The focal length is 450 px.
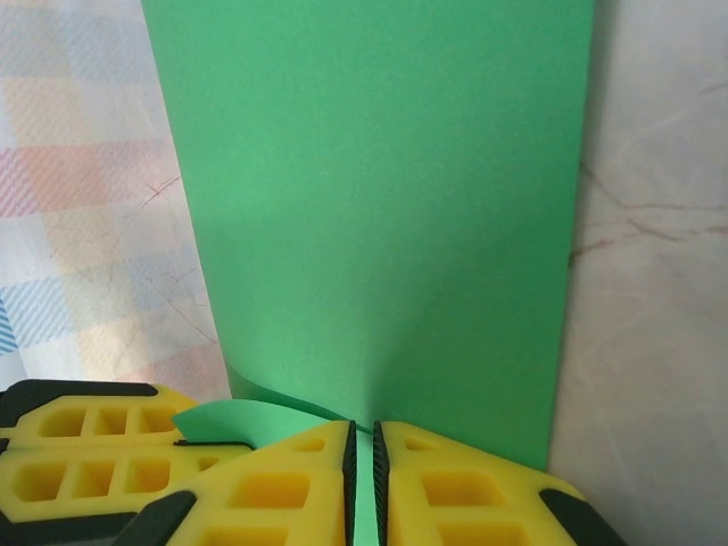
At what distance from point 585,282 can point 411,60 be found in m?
0.04

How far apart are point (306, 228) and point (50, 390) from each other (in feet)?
0.32

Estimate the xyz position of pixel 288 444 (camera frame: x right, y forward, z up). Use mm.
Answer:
(-12, 78, -30)

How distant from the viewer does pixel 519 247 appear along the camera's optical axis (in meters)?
0.06

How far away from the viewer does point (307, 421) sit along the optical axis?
10.9 cm

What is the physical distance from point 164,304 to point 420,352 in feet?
0.39

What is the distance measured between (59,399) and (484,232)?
5.09 inches

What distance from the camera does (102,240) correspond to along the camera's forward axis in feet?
0.64

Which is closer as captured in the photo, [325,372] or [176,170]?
[325,372]

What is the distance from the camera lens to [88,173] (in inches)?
7.39

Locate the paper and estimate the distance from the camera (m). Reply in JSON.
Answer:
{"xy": [375, 205], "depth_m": 0.077}

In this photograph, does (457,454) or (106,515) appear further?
(106,515)

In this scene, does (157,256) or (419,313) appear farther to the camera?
(157,256)

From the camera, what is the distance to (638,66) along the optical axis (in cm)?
4.8

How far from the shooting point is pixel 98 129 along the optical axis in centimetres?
16.6

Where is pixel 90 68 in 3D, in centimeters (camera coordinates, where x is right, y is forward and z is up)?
(-9.4, 15.6, 7.3)

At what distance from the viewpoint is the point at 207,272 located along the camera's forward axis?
5.05 inches

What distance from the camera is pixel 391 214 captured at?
2.96 inches
